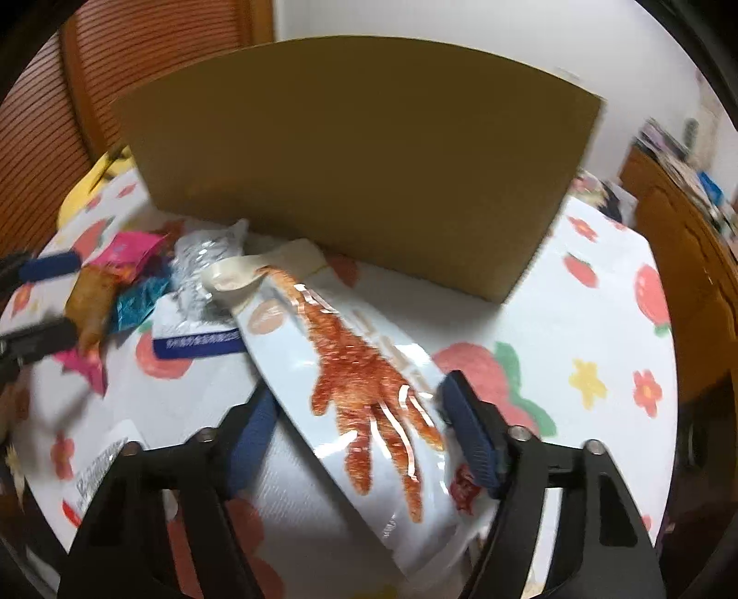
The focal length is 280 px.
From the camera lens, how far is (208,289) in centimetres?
12.4

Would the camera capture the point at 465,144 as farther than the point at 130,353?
No

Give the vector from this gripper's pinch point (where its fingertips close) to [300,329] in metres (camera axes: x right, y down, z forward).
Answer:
(-0.026, -0.027, -0.015)

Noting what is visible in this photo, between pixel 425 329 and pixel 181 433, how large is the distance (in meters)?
0.13

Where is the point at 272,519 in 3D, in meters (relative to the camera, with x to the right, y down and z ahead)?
(-0.036, 0.086, 0.086)

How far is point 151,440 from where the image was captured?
9.9 centimetres

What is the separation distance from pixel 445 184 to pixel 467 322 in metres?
0.07

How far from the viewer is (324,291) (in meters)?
0.15

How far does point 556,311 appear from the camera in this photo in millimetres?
146

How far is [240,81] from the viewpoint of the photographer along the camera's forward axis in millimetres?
88

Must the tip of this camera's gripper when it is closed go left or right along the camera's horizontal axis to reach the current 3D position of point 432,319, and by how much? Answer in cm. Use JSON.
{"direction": "right", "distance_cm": 3.6}

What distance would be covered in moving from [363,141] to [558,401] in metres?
0.15

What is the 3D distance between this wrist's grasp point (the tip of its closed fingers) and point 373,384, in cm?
2.9

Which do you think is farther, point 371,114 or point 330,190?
point 330,190

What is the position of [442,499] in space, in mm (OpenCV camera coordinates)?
(29, 70, 82)

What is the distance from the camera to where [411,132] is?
3.58 inches

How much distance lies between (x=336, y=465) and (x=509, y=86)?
14.0 centimetres

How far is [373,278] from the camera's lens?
0.519 feet

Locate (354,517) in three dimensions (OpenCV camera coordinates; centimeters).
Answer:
(-0.3, 8.3, 8.9)

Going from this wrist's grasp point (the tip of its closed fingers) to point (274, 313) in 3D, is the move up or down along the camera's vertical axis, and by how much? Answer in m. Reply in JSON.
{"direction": "up", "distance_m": 0.033}

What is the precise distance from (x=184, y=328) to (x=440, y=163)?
14.4 cm

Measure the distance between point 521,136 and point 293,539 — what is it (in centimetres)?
17.2

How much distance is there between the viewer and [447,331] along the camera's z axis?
0.14 m

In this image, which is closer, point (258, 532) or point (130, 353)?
point (258, 532)

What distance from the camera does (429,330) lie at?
0.14 m
